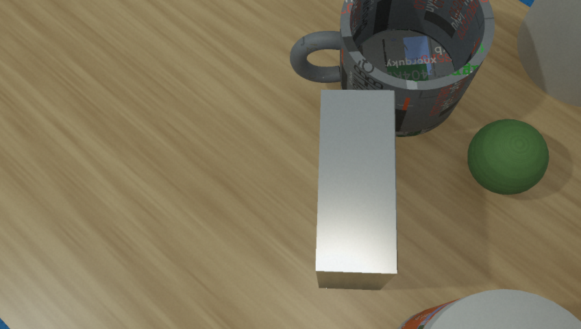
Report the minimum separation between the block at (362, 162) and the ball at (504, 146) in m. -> about 0.048 meters
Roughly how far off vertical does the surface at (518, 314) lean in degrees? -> about 32 deg
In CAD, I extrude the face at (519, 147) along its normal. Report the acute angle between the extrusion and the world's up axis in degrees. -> about 6 deg
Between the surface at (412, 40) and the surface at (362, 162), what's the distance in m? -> about 0.135 meters
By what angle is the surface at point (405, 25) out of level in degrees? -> about 88 deg
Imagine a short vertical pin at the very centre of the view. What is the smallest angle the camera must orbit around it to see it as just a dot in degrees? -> about 19 deg
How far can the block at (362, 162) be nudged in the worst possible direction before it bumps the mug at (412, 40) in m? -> about 0.008 meters
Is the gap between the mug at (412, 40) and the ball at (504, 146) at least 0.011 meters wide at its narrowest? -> yes
